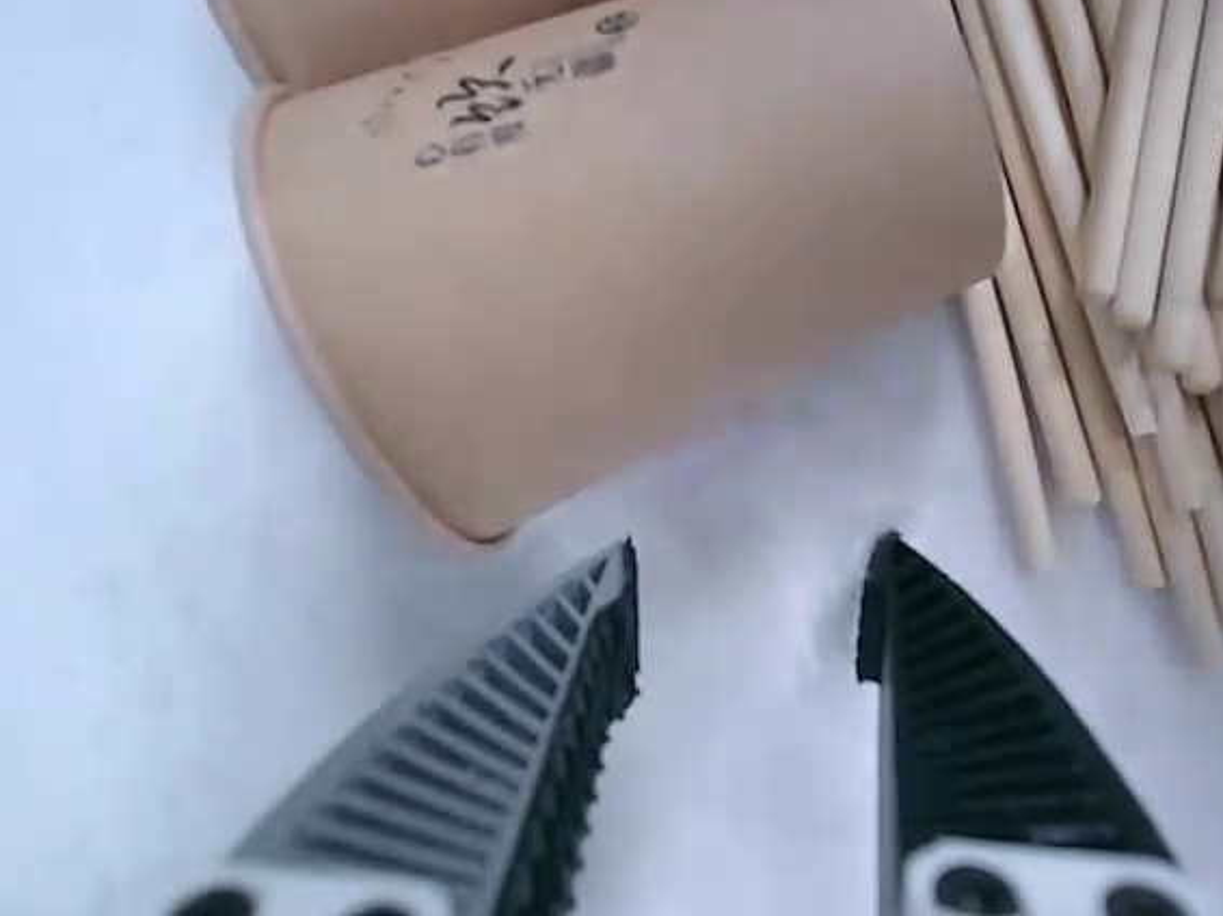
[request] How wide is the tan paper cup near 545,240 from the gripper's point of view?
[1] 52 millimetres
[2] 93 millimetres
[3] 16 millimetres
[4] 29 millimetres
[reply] 1
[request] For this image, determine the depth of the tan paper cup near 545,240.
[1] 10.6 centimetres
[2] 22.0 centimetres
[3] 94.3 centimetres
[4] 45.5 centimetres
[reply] 1
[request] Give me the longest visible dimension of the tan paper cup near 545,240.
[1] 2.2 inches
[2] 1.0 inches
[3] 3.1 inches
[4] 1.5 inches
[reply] 3
